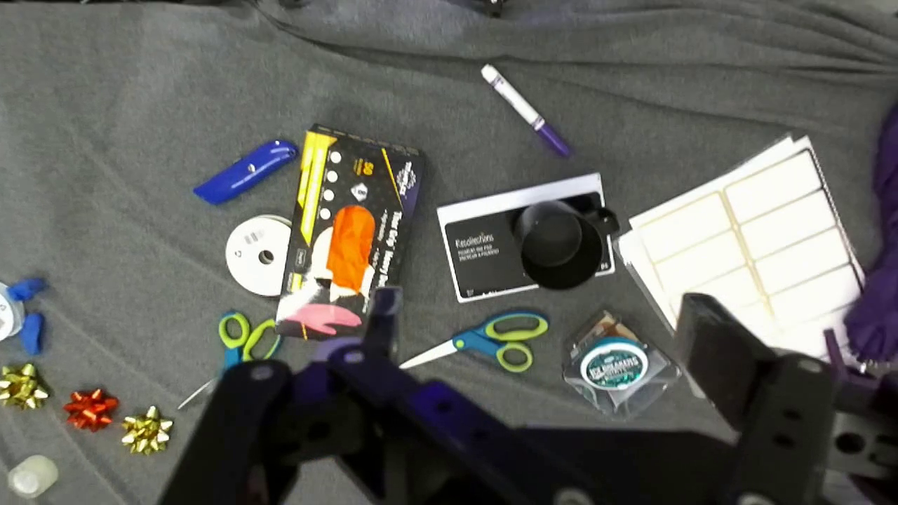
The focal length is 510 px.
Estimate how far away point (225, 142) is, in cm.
63.3
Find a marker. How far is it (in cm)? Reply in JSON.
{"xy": [523, 105], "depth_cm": 58.8}
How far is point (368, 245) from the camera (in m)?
0.59
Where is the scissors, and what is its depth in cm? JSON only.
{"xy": [483, 341], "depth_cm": 66.2}
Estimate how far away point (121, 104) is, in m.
0.63
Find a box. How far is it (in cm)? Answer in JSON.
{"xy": [354, 231], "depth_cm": 58.4}
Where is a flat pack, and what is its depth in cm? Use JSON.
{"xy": [483, 259], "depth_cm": 63.6}
